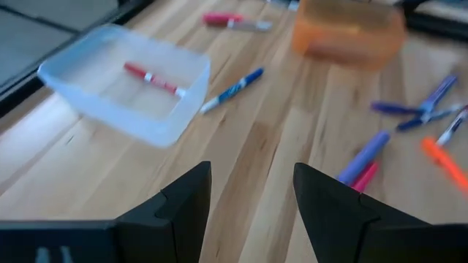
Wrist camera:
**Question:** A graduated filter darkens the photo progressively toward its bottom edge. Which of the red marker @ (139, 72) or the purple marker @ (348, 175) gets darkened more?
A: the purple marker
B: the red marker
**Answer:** A: the purple marker

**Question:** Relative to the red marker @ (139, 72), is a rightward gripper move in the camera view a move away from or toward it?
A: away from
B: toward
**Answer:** A: away from

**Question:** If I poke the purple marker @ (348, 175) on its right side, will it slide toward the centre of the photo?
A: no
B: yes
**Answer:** B: yes

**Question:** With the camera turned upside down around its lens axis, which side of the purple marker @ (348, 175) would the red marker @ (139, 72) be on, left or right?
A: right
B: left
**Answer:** A: right

